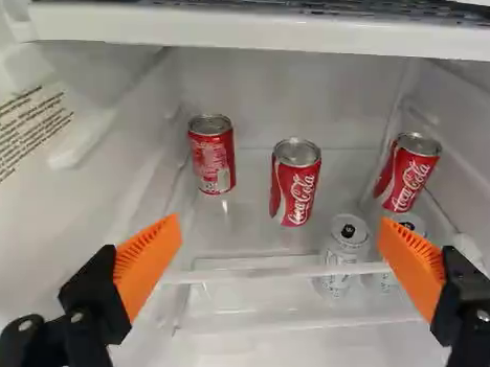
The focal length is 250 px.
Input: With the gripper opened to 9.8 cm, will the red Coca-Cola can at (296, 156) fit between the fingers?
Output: Yes.
